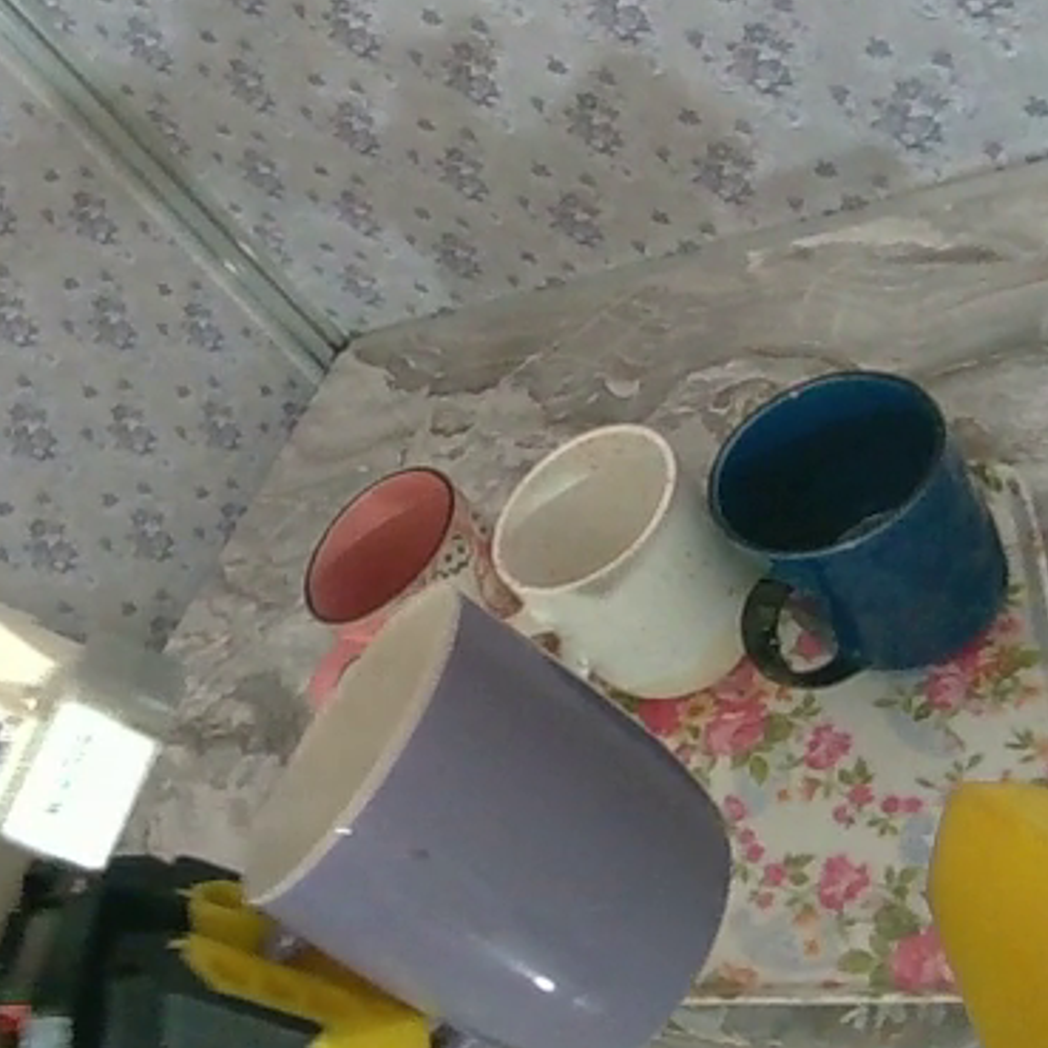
The physical width of the dark blue mug comes out to 8.3 cm.
Going straight from the floral tray at column 830, row 779 to the dark blue mug at column 842, row 484 covers 11.7 cm.
The floral tray lies at roughly 41.6 cm from the camera.
